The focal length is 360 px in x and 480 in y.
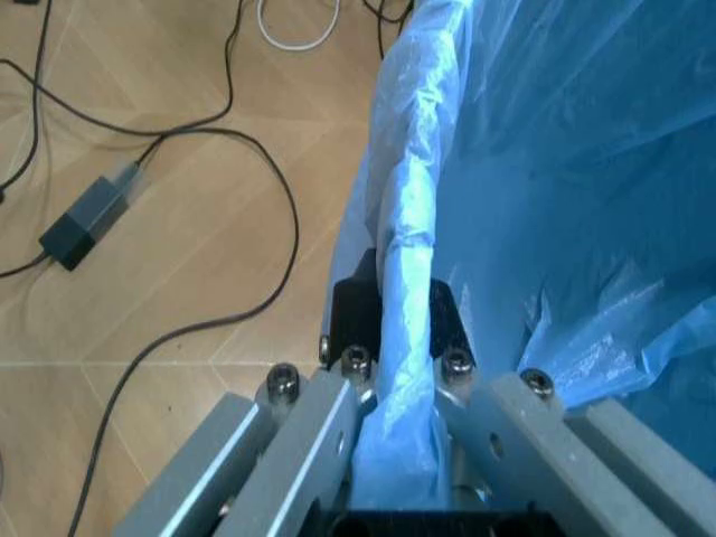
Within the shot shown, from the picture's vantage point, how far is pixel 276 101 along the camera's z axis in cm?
78.7

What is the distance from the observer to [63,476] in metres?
0.50

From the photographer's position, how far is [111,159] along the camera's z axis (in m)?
0.69

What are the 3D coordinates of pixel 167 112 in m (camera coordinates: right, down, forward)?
(-0.392, -0.240, 0.743)

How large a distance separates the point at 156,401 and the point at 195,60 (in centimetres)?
55.8

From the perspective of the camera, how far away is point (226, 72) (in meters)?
0.80

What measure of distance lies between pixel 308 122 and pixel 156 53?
362 millimetres

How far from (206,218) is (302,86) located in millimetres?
316

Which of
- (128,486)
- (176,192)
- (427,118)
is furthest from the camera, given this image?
(176,192)

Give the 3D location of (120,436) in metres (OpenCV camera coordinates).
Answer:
(-0.348, 0.185, 0.527)

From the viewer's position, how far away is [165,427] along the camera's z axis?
539 mm

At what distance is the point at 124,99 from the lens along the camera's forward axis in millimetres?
743

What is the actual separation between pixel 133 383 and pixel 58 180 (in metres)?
0.34

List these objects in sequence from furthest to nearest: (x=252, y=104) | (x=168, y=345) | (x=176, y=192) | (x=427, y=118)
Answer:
1. (x=252, y=104)
2. (x=176, y=192)
3. (x=168, y=345)
4. (x=427, y=118)

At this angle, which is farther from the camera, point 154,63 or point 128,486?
point 154,63

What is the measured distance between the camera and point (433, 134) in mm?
110

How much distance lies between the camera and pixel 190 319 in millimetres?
600

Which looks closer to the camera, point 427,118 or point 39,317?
point 427,118

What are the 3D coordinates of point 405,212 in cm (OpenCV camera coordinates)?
(1.3, -1.2, 10.1)

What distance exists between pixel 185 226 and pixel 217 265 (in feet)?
0.29

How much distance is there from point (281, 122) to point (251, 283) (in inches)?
11.24

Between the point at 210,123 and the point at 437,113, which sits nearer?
the point at 437,113

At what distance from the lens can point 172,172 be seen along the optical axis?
69.4 centimetres
